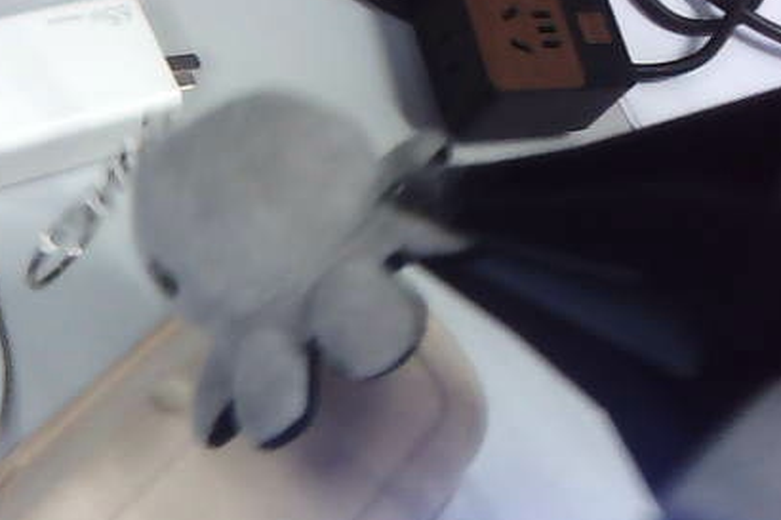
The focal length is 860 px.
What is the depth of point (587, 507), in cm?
31.9
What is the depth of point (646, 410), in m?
0.158
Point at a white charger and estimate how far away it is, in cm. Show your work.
Location: (63, 86)
Endpoints: (47, 9), (91, 163)
Apparent span = sqrt((91 - 47)^2 + (163 - 9)^2) = 160 px
Real span ≈ 4.8 cm
Distance from the camera = focal length * real span / apparent span = 860 * 4.8 / 160 = 25.8 cm
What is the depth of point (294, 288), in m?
0.166
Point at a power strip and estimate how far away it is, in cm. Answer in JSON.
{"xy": [520, 39], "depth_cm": 32.3}
